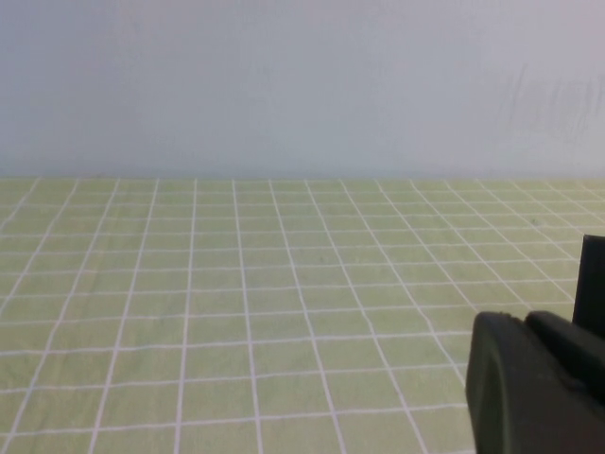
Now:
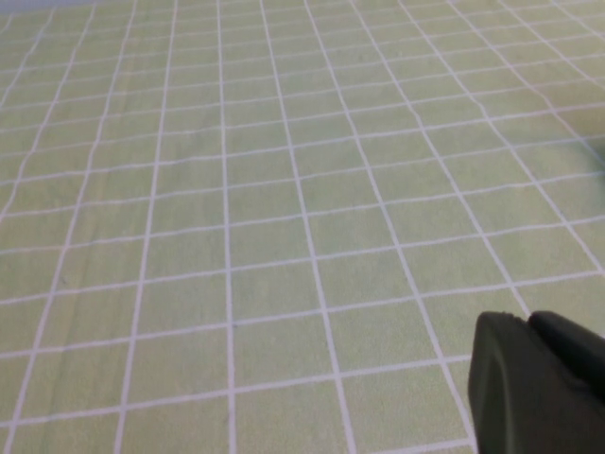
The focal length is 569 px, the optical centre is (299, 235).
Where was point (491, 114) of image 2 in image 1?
[436, 329]
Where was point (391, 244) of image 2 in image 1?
out of view
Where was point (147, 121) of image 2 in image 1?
[114, 302]
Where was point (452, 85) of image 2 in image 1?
[402, 295]
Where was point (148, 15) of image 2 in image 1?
[129, 196]
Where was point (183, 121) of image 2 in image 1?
[149, 306]
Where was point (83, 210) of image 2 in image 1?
[35, 394]
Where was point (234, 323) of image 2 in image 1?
out of view
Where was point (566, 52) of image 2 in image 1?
[503, 275]
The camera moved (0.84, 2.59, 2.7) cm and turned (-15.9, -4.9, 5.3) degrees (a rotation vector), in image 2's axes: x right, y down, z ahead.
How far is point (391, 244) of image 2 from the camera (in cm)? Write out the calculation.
In image 1: out of view, so can't triangulate
Estimated depth ≈ 33.4 cm
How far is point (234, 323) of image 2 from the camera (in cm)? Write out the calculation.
In image 1: out of view, so can't triangulate
Estimated depth ≈ 29.7 cm
